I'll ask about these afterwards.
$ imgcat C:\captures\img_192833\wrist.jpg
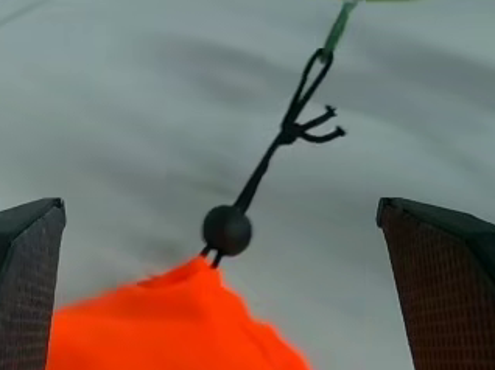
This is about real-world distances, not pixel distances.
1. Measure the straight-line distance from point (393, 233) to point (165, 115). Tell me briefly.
Just about 7.6 inches.
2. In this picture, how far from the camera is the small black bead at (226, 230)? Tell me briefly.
Estimated at 7.4 inches.
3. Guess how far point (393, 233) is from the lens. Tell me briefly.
It's roughly 4.2 inches from the lens.
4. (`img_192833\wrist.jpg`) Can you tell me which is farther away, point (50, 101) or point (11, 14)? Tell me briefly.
point (11, 14)
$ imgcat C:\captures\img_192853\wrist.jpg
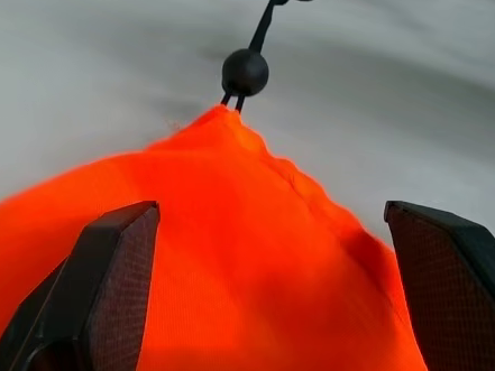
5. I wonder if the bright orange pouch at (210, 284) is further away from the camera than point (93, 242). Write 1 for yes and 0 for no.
1
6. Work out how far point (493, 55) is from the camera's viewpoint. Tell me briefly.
10.3 inches.
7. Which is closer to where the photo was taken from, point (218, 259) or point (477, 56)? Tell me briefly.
Point (218, 259) is closer.
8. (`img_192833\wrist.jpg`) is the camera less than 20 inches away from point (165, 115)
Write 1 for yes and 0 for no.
1
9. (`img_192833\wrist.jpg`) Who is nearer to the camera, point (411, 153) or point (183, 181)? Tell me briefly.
Point (183, 181) is closest.
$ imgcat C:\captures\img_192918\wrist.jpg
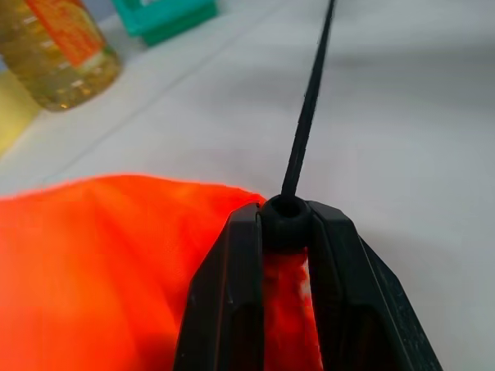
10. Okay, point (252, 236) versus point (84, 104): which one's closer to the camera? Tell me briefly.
Point (252, 236), I think.
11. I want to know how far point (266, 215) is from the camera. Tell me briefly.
Close to 3.5 inches.
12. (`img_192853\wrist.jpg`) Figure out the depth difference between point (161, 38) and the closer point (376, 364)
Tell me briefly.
Close to 4.2 inches.
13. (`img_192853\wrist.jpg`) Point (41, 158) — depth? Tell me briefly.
Looks like 5.5 inches.
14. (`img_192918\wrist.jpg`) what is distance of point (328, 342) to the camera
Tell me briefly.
The depth is 2.7 inches.
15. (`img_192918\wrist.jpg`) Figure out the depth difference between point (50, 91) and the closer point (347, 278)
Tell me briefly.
Roughly 10.5 inches.
